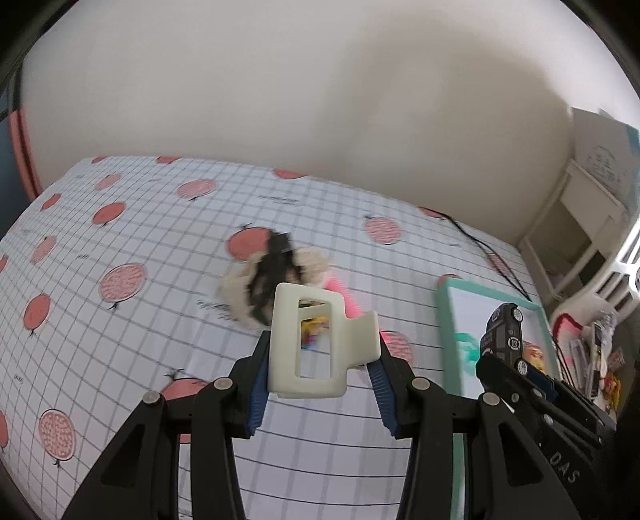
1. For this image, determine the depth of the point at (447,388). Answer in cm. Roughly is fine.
approximately 21 centimeters
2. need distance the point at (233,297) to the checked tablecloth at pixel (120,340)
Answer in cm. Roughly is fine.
approximately 14 centimeters
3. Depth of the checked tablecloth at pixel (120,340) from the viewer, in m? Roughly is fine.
approximately 0.18 meters
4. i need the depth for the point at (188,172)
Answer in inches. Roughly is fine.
approximately 16 inches
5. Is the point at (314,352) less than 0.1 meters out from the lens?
no
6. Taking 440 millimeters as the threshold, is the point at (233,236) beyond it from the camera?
no
